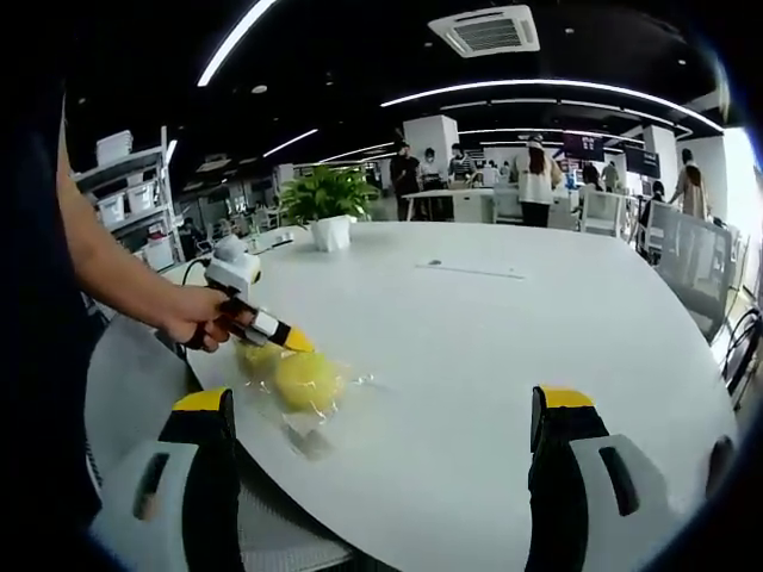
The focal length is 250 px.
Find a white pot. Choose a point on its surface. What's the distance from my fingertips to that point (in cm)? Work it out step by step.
Where the fingertips would meet: pixel (404, 383), depth ≈ 12.8 cm
White pot: pixel (329, 231), depth ≈ 90.1 cm
Ahead = object depth − fingertip depth = 90.1 − 12.8 = 77.3 cm
Right of the fingertips ≈ -20.9 cm
Down from the fingertips ≈ -23.7 cm
Distance = √(ahead² + right² + down²) = √(77.3² + (-20.9)² + (-23.7)²) = 83.5 cm
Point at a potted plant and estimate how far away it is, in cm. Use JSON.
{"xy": [322, 199], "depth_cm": 82.6}
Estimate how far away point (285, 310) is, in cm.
51.8
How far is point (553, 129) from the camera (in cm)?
437.2
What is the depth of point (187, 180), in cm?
440.0
